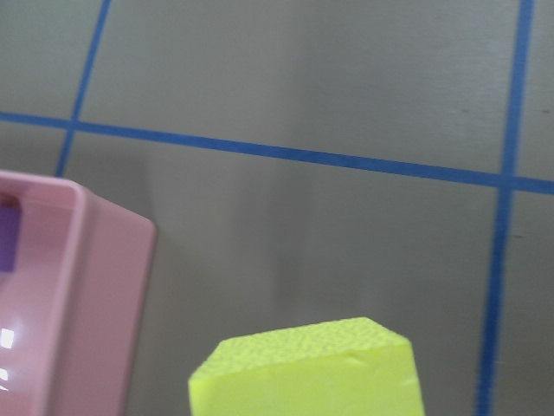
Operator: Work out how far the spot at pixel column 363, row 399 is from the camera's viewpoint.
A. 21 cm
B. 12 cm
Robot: B. 12 cm
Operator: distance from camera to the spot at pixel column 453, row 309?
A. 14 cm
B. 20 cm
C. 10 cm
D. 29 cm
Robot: D. 29 cm
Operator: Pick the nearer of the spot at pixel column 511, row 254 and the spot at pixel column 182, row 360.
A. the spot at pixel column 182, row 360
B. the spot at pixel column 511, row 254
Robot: B. the spot at pixel column 511, row 254
